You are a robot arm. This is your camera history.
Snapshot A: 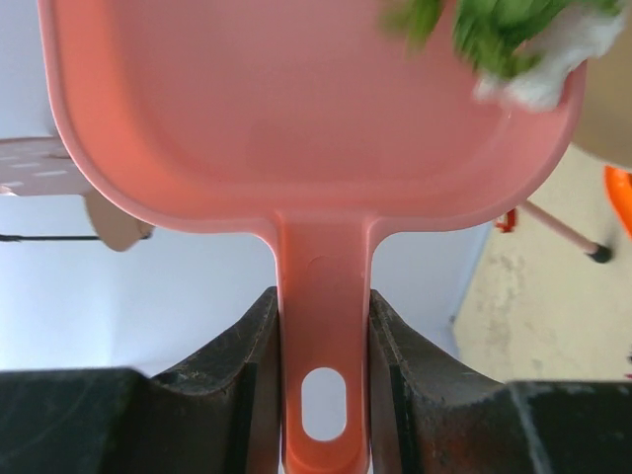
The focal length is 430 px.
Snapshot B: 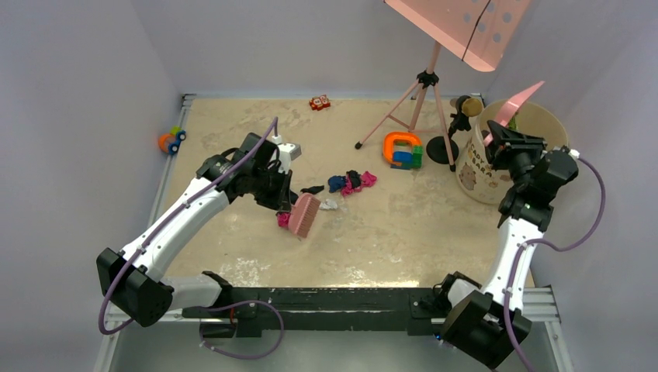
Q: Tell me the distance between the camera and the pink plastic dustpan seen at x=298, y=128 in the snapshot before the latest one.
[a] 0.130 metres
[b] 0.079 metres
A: [a]
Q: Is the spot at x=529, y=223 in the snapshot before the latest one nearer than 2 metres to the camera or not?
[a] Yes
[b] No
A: [a]
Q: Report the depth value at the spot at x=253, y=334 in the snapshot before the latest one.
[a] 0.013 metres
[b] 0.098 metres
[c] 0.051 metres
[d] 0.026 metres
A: [b]
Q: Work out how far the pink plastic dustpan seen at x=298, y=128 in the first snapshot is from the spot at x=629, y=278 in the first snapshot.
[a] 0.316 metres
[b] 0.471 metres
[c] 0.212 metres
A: [b]
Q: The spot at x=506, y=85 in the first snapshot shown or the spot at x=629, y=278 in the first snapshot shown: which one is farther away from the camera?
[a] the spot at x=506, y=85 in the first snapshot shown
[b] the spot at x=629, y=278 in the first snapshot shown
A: [b]
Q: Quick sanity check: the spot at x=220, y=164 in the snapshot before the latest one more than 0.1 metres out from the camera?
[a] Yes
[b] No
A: [a]
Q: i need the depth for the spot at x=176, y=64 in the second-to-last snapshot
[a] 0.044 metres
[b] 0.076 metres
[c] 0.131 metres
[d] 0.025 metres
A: [c]
